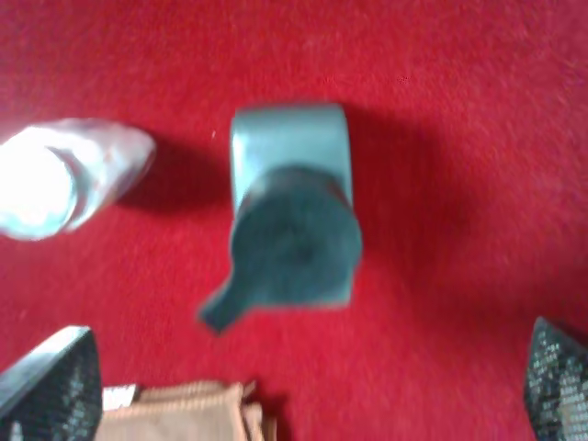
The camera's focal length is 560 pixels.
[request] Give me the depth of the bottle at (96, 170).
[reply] 0.195 metres
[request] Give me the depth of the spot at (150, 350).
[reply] 0.289 metres
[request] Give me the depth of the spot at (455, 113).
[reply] 0.258 metres
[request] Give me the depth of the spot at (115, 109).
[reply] 0.254 metres
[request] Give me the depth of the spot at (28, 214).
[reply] 0.181 metres
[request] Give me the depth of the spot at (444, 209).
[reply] 0.271 metres
